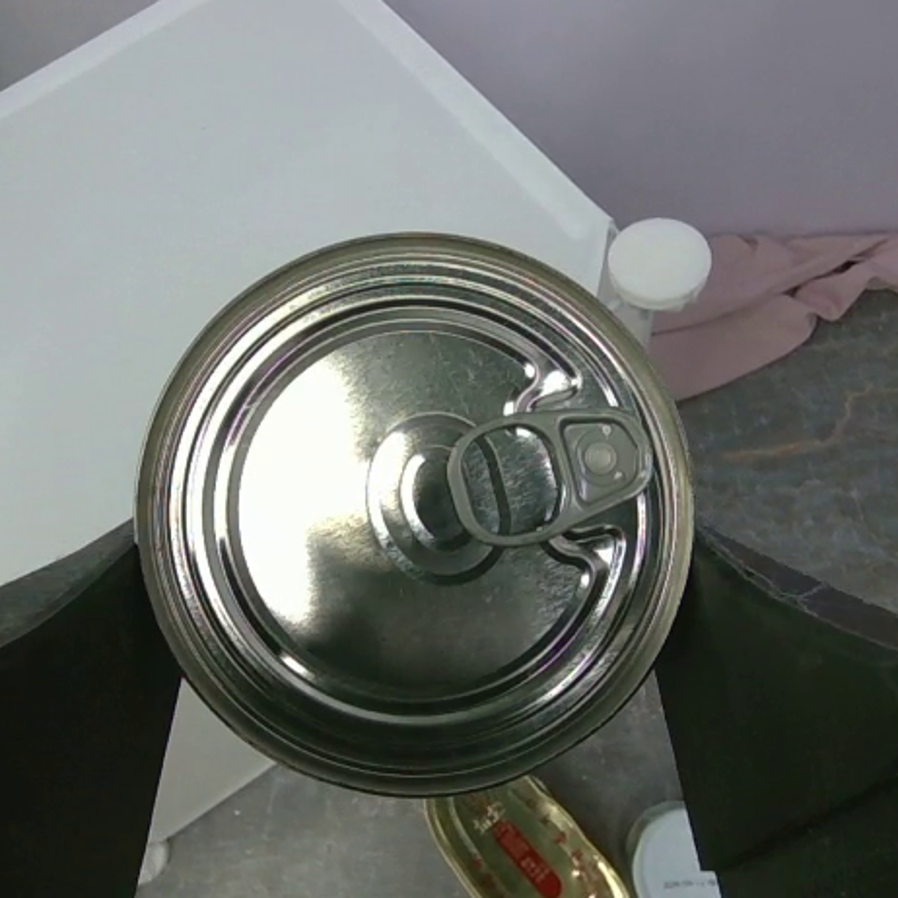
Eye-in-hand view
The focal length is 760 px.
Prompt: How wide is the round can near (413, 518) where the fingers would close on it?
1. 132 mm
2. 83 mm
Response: 2.

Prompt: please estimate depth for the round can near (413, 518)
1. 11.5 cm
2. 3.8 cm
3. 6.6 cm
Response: 1.

